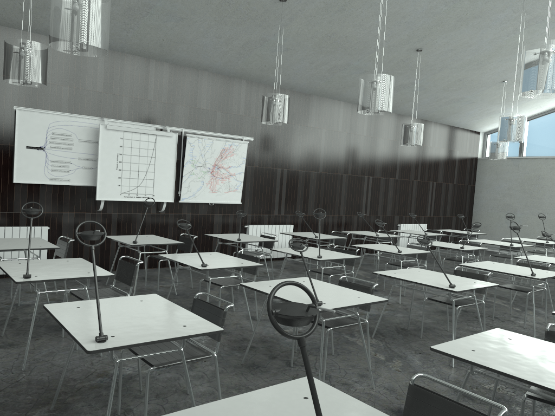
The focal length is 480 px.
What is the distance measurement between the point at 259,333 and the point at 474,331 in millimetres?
2335

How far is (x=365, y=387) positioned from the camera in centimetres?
352

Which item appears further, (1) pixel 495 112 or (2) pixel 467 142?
(2) pixel 467 142

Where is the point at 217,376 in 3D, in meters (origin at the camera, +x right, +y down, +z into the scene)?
(-0.36, 1.01, 2.86)

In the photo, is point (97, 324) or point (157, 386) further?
point (157, 386)

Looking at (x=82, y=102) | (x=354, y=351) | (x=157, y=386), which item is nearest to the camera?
(x=157, y=386)

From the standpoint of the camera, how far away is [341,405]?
1737mm

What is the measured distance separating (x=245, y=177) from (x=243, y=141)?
0.67 metres

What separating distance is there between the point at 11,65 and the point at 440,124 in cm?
1025

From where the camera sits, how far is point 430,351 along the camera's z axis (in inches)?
173

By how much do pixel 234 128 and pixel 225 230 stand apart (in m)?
1.80

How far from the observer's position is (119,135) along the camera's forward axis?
6913 millimetres

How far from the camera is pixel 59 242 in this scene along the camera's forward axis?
18.2 feet

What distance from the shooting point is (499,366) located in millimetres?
2219

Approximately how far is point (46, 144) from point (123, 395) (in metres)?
4.45

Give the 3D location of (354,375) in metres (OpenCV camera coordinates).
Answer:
(0.60, 1.30, 3.73)

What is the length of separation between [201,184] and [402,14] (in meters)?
4.03

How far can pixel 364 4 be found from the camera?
667cm

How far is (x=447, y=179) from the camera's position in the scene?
12538 millimetres

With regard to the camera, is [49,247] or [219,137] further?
[219,137]

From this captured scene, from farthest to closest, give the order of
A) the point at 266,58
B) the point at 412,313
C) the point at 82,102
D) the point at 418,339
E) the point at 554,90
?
the point at 266,58
the point at 82,102
the point at 412,313
the point at 418,339
the point at 554,90

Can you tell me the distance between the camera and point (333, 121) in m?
9.85

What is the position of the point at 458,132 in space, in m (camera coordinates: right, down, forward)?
(4.77, -2.00, 12.69)
